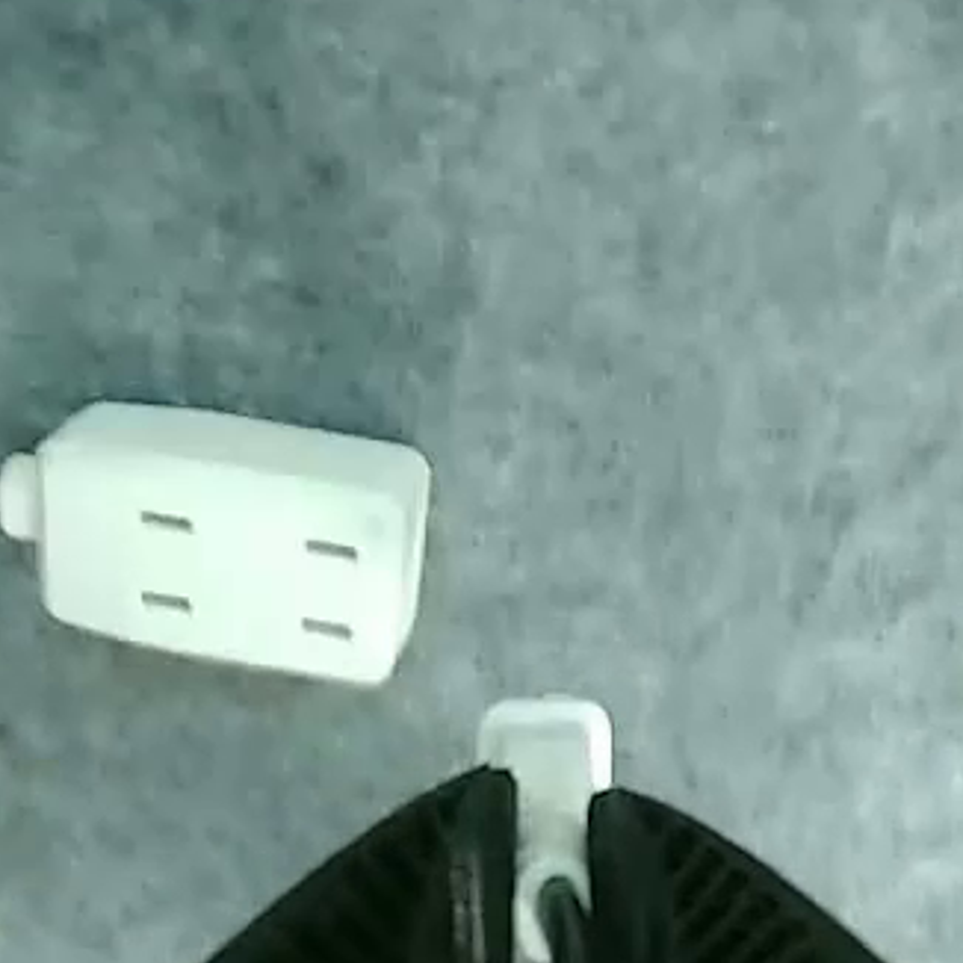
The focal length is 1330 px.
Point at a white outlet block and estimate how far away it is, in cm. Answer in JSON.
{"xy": [228, 547], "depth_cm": 17.9}
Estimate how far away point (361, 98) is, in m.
0.170
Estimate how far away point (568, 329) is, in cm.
18.5
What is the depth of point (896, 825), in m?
0.225
